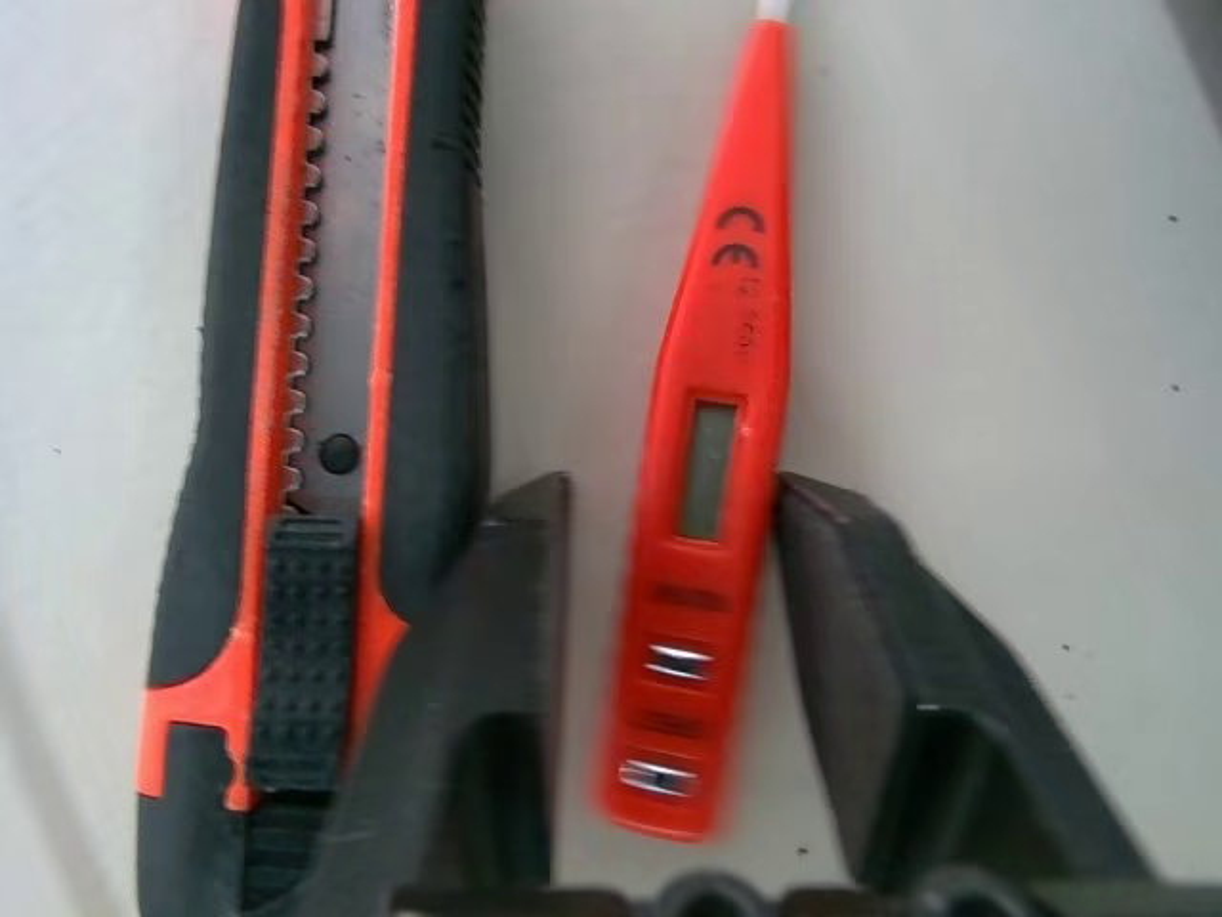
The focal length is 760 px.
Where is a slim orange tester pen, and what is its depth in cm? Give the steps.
Position in the image: (697, 478)
Endpoints: (650, 408), (782, 427)
Apparent span = sqrt((782 - 650)^2 + (427 - 408)^2) = 133 px
True span ≈ 1.7 cm
Distance = focal length * true span / apparent span = 760 * 1.7 / 133 = 9.7 cm
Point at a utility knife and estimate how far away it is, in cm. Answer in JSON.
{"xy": [316, 440], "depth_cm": 8.6}
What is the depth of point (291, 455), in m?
0.086
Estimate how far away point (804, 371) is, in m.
0.099
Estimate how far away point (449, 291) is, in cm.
8.5
